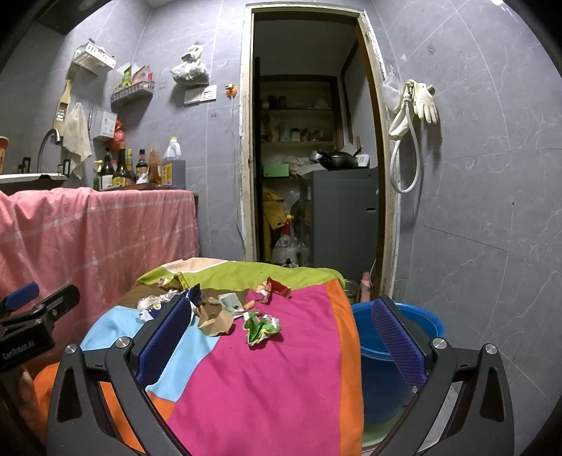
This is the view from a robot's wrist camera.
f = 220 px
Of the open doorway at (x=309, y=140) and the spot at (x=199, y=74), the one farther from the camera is the open doorway at (x=309, y=140).
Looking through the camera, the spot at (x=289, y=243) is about 188 centimetres away.
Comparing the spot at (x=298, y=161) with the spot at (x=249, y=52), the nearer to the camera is the spot at (x=249, y=52).
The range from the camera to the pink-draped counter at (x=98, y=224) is 33 centimetres.
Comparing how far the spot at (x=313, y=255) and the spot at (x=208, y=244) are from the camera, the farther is the spot at (x=313, y=255).
